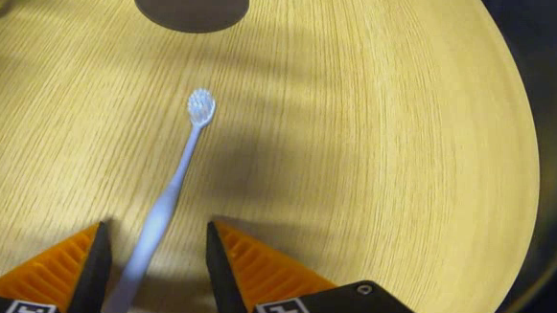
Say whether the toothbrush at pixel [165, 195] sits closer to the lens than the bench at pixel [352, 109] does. yes
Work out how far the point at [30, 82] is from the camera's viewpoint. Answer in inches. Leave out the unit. 5.3
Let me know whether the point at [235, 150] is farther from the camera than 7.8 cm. yes
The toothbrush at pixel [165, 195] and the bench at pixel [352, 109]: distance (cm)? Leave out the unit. 13.1
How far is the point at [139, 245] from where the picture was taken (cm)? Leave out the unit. 13.1
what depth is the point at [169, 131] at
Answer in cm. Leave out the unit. 15.6
